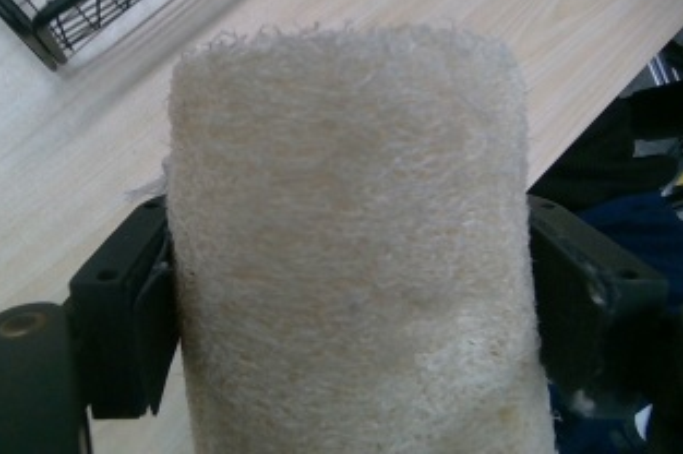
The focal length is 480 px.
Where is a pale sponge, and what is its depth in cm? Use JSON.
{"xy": [348, 204], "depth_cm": 6.5}
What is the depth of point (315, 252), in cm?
6.6
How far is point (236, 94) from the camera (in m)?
0.067
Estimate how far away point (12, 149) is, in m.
0.186
